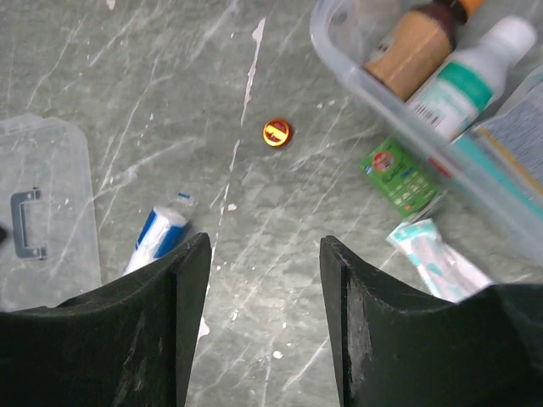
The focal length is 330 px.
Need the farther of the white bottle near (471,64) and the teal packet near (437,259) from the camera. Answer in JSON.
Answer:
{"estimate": "teal packet"}
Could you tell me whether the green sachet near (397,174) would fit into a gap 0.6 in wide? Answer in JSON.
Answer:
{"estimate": false}
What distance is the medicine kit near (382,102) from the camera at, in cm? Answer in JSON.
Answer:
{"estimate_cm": 16.0}
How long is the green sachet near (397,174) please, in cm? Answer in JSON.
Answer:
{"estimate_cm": 6.0}
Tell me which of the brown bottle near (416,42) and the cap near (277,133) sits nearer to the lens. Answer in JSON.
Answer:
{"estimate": "brown bottle"}
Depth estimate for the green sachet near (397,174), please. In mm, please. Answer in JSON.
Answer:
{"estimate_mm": 251}
